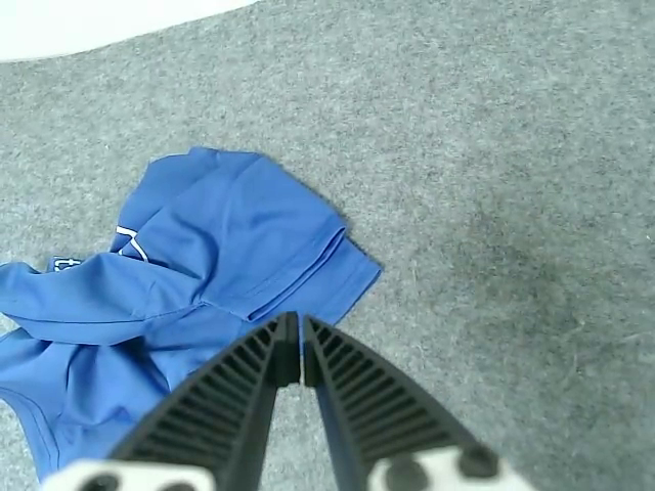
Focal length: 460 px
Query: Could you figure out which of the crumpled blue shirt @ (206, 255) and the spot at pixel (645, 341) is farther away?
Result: The farther one is the crumpled blue shirt @ (206, 255).
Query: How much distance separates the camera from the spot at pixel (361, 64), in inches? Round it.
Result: I'd say 16 inches.
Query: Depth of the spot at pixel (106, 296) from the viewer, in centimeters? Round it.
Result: Depth: 34 centimeters.
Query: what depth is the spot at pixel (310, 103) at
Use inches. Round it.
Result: About 16 inches from the camera.
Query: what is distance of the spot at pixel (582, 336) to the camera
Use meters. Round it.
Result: Roughly 0.30 meters from the viewpoint.
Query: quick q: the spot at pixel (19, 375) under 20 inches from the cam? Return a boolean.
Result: True
